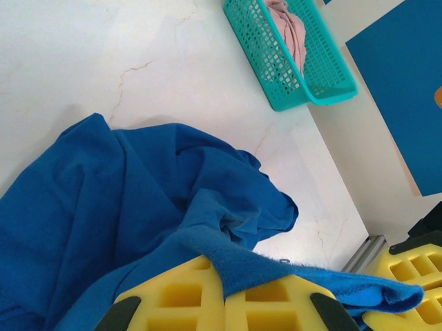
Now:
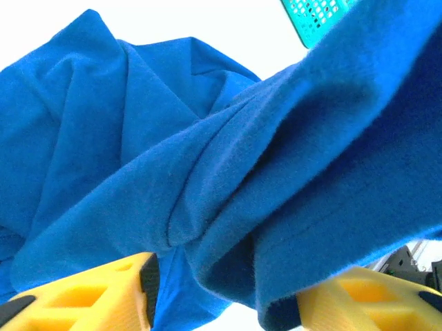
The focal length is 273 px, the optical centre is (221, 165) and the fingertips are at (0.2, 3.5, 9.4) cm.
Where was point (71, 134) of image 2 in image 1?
[82, 229]
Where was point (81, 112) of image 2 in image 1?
[90, 209]
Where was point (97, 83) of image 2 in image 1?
[102, 183]
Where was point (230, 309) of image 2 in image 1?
out of view
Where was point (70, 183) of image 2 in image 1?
[80, 268]
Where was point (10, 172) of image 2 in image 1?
[33, 265]
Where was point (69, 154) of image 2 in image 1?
[80, 245]
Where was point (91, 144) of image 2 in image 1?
[96, 235]
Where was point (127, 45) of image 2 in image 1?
[125, 144]
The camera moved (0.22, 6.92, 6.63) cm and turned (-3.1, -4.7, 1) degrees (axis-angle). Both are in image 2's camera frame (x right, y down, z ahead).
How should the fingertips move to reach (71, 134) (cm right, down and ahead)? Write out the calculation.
In image 1: (82, 229)
Lens distortion: small
Without the rotation = (82, 229) rotated by (3.1, 4.7, -1) degrees = (111, 214)
Disparity in y = 214 − 134 = 80 px
Pixels from centre = 214 − 165 = 49 px
Depth = (focal length × move down − pixels from centre × move ahead) ÷ disparity = (273 × 6.92 − 49 × 6.63) ÷ 80 = (1889.16 − 324.87) ÷ 80 = 1564.29 ÷ 80 = 19.6 cm
Right of the camera = (x − centre x) × depth ÷ focal length = (71 − 221) × 19.6 ÷ 273 = -10.8 cm
Down from the camera = (y − centre y) × depth ÷ focal length = (134 − 165) × 19.6 ÷ 273 = -2.2 cm
Offset = (right, down, depth) − fingertips = (-10.8, -2.2, 19.6) − (0.2, 3.5, 9.4) = (-11.0, -5.7, 10.2) cm
If I closed now, would that point be between the fingertips? no
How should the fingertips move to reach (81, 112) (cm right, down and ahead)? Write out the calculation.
In image 1: (90, 209)
Lens distortion: small
Without the rotation = (90, 209) rotated by (3.1, 4.7, -1) degrees = (118, 195)
Disparity in y = 195 − 112 = 83 px
Pixels from centre = 195 − 165 = 30 px
Depth = (focal length × move down − pixels from centre × move ahead) ÷ disparity = (273 × 6.92 − 30 × 6.63) ÷ 83 = (1889.16 − 198.9) ÷ 83 = 1690.26 ÷ 83 = 20.4 cm
Right of the camera = (x − centre x) × depth ÷ focal length = (81 − 221) × 20.4 ÷ 273 = -10.5 cm
Down from the camera = (y − centre y) × depth ÷ focal length = (112 − 165) × 20.4 ÷ 273 = -4.0 cm
Offset = (right, down, depth) − fingertips = (-10.5, -4.0, 20.4) − (0.2, 3.5, 9.4) = (-10.7, -7.5, 11.0) cm
If I closed now, would that point be between the fingertips? no
